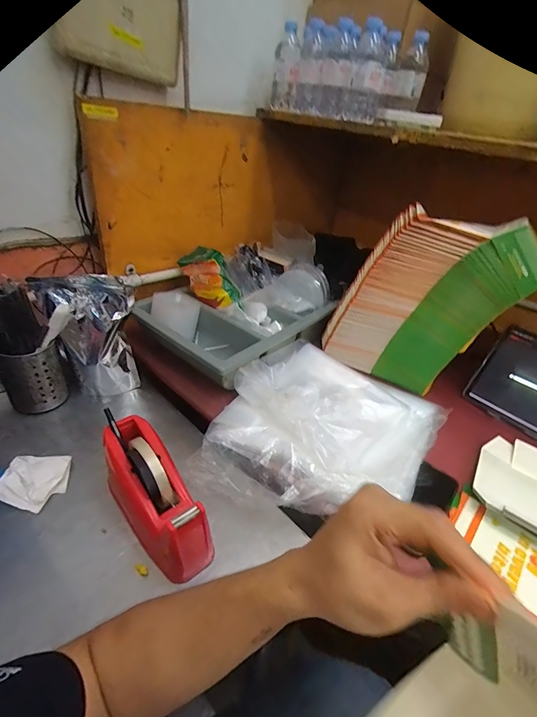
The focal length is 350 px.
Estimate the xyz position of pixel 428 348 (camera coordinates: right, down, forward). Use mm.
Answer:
(297, -19, 658)

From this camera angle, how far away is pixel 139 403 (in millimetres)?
705

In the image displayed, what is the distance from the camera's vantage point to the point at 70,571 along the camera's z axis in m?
0.431

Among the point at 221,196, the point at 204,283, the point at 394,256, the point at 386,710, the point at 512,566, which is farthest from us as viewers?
the point at 221,196

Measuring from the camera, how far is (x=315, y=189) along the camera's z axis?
37.19 inches

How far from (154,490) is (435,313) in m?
0.536

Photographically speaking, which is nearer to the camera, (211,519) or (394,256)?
(211,519)

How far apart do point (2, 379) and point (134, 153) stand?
46.7 cm

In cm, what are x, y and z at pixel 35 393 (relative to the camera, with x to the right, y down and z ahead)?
(-39.9, 6.1, 60.5)

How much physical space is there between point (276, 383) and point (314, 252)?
16.63 inches

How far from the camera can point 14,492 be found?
473mm

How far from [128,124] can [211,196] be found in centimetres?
22.2

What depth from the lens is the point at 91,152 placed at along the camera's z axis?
60.4 cm

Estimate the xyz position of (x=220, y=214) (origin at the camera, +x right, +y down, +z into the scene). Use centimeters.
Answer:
(-11.3, -33.9, 83.4)

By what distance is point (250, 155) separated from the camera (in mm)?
827

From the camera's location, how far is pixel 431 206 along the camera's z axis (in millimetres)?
1009

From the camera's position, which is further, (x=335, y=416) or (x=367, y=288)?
(x=367, y=288)

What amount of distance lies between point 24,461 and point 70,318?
22.8cm

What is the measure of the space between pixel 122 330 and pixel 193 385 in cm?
17.5

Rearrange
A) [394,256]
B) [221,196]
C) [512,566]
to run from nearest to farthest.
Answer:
[512,566]
[394,256]
[221,196]

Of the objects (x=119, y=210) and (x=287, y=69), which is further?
(x=287, y=69)

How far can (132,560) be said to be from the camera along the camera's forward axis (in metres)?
0.439

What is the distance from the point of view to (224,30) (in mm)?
781
